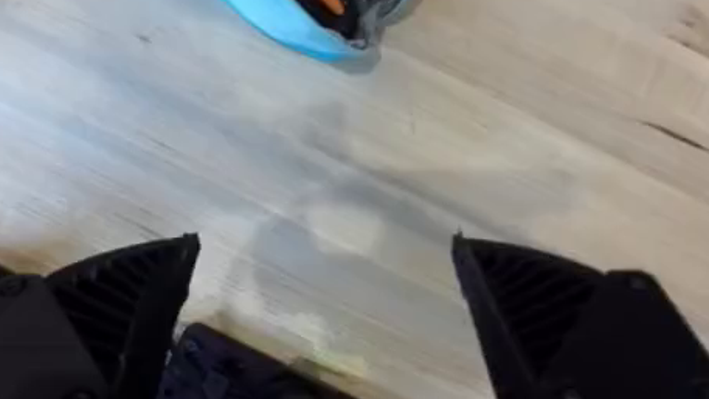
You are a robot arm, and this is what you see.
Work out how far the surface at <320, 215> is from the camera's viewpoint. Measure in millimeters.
Around 415 millimeters
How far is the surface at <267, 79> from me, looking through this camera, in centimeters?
Around 40.5 centimeters
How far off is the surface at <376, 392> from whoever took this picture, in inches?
Around 16.8 inches
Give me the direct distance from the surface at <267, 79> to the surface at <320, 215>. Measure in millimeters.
Around 105 millimeters
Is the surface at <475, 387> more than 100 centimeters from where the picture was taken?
No
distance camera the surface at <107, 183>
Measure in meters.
Around 0.405 meters
